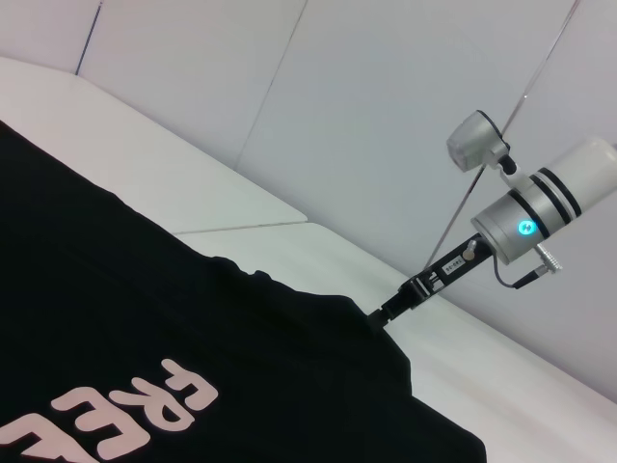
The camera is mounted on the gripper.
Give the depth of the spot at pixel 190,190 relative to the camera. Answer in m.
0.792 m
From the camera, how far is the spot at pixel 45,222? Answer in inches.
20.1 in
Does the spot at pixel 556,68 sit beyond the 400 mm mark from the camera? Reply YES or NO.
YES
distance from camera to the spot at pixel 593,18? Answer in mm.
781 mm
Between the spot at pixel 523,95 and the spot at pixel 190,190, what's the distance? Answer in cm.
47.8 cm
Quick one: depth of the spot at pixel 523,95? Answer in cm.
82.2 cm
